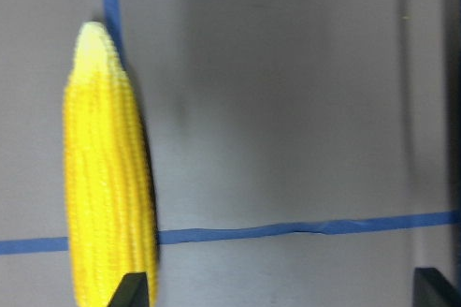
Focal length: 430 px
For this image, determine the depth of the corn at 110,197. A rough figure will do.
Answer: Somewhere near 26 centimetres.
Find the left/right offset of the corn at 110,197 relative to the tips of the gripper. A rough figure will do.
Answer: It comes to 9 centimetres left.
